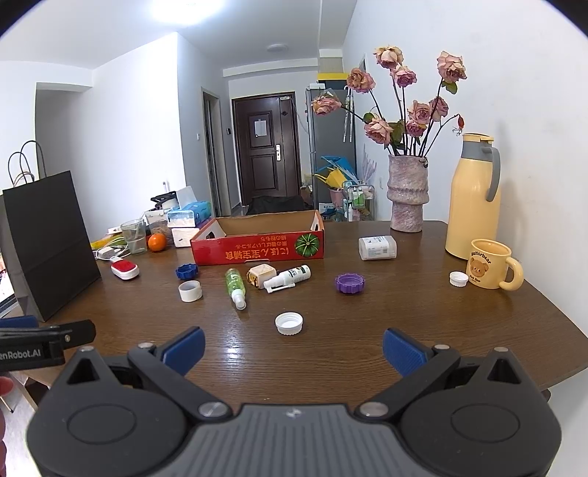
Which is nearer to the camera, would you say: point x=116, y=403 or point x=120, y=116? Point x=116, y=403
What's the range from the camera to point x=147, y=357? Around 7.5 cm
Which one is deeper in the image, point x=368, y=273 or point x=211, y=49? Point x=211, y=49
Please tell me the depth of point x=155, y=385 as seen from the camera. Around 6.3 cm
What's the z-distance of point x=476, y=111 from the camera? Around 63.8 cm
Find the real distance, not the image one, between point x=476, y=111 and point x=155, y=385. Around 100.2 cm
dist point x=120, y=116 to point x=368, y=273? Around 354.1 cm
